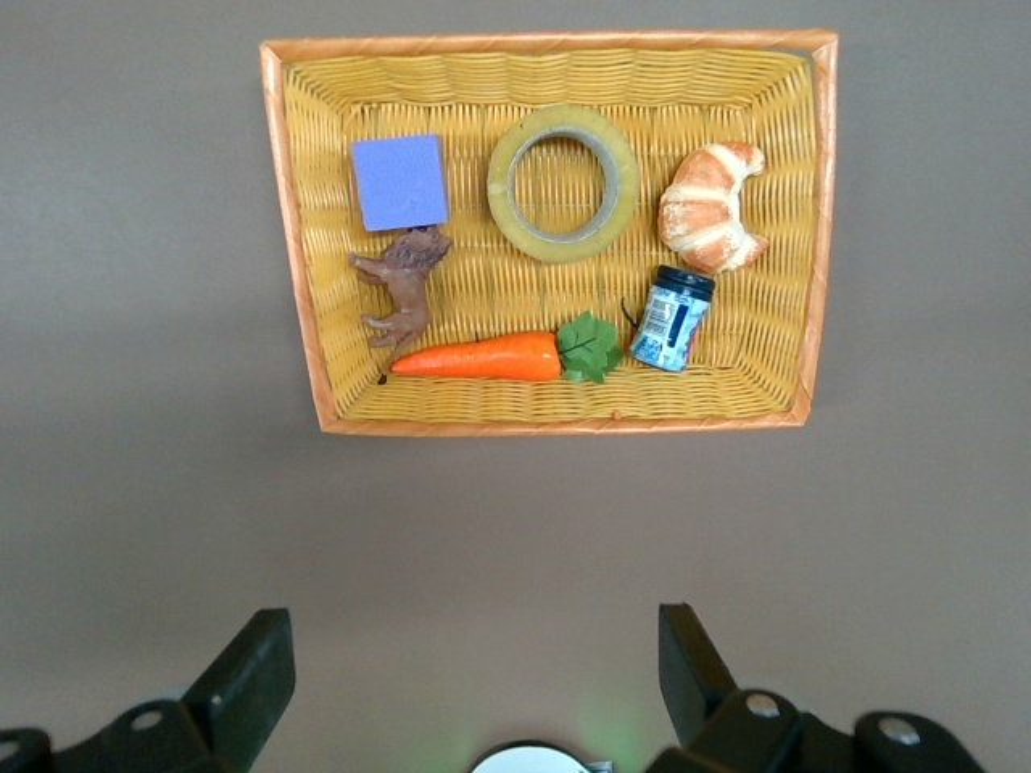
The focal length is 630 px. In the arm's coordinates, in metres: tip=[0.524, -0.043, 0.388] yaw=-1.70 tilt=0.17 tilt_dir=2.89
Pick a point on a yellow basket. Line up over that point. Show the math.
Yellow basket: pixel (679, 92)
Where the gripper would land: (511, 332)
Gap right in the image ≈ 0.128 m
Gap up in the image ≈ 0.183 m
Image right, in the arm's axes = (cos(yaw), sin(yaw)) = (cos(-1.70), sin(-1.70)) = (-0.129, -0.992)
Image up, in the arm's axes = (-sin(yaw), cos(yaw)) = (0.992, -0.129)
Move = gap right × image right + gap up × image up = 0.128 × (-0.129, -0.992) + 0.183 × (0.992, -0.129) = (0.165, -0.151) m
New position = tip + move = (0.524, -0.043) + (0.165, -0.151) = (0.689, -0.194) m
Distance to move = √(0.165² + (-0.151)²) = 0.224 m
Already lined up (within 0.02 m)? 0.224 ≥ 0.02, so no
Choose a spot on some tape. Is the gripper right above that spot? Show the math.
Tape: pixel (582, 124)
Where the gripper would land: (511, 332)
Gap right in the image ≈ 0.055 m
Gap up in the image ≈ 0.159 m
Image right, in the arm's axes = (cos(yaw), sin(yaw)) = (cos(-1.70), sin(-1.70)) = (-0.129, -0.992)
Image up, in the arm's axes = (-sin(yaw), cos(yaw)) = (0.992, -0.129)
Move = gap right × image right + gap up × image up = 0.055 × (-0.129, -0.992) + 0.159 × (0.992, -0.129) = (0.151, -0.075) m
New position = tip + move = (0.524, -0.043) + (0.151, -0.075) = (0.675, -0.118) m
Distance to move = √(0.151² + (-0.075)²) = 0.169 m
Lined up (within 0.02 m)? 0.169 ≥ 0.02, so no
